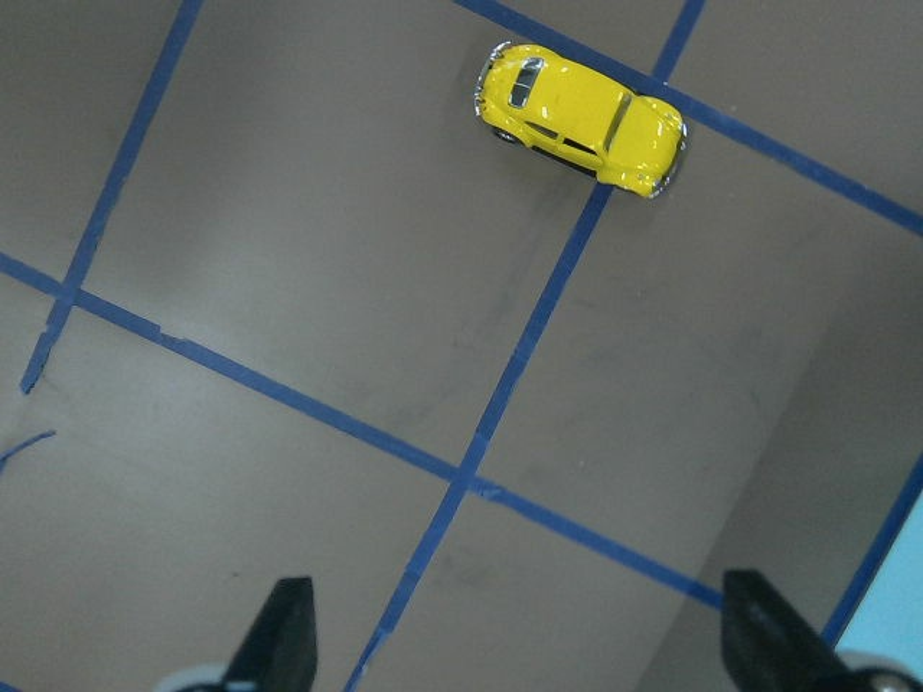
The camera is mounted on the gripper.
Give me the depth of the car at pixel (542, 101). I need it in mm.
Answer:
332
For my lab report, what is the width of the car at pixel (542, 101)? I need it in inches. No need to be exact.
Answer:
2
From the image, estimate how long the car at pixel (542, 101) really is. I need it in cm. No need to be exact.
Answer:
11
